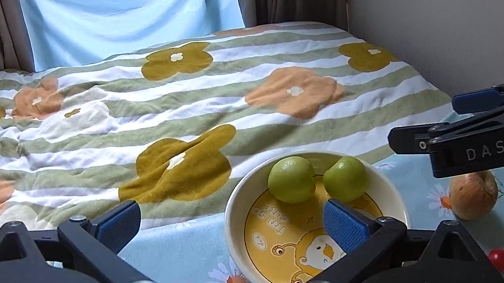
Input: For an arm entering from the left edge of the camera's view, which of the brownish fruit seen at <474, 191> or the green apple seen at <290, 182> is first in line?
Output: the green apple
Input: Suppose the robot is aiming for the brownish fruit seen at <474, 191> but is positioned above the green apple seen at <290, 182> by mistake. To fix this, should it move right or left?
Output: right
